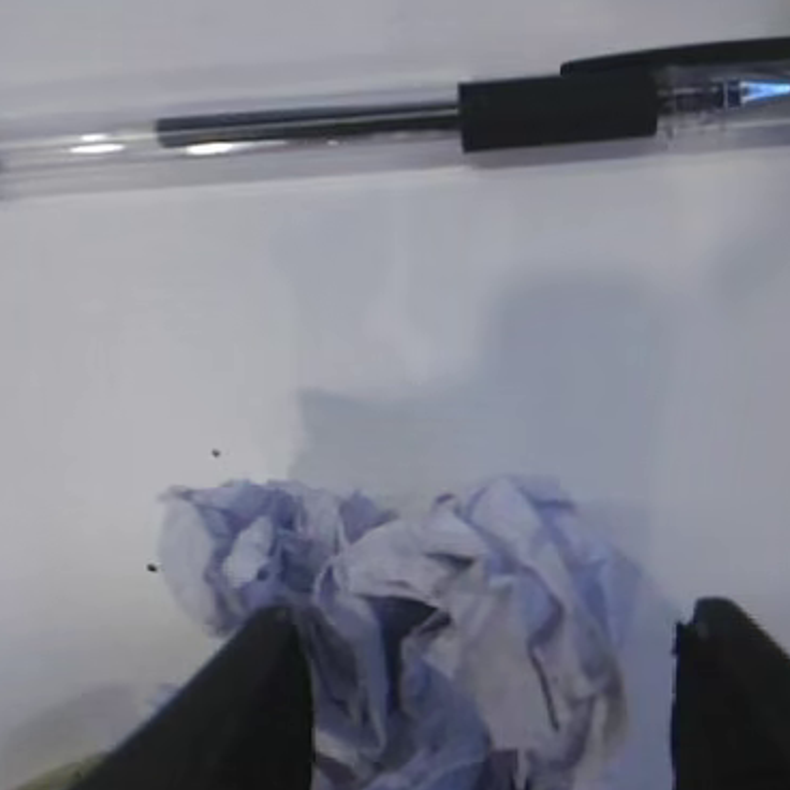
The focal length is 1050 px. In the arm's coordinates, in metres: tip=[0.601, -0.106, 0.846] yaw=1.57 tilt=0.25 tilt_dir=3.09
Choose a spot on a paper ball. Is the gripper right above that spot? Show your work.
Paper ball: at (428, 690)
Going straight down, the gripper lands at: (487, 633)
Gap right in the picture: about -0.007 m
Gap up in the picture: about -0.013 m
Picture right, in the arm's axes = (cos(yaw), sin(yaw)) = (cos(1.57), sin(1.57)) = (0.001, 1.000)
Picture up, in the arm's axes = (-sin(yaw), cos(yaw)) = (-1.000, 0.001)
Move = gap right * picture right + gap up * picture up = -0.007 * (0.001, 1.000) + (-0.013) * (-1.000, 0.001) = (0.013, -0.007) m
New position = tip + move = (0.601, -0.106) + (0.013, -0.007) = (0.614, -0.113) m
Distance to move = sqrt(0.013^2 + (-0.007)^2) = 0.015 m
Lined up (within 0.02 m)? 0.015 < 0.02, so yes
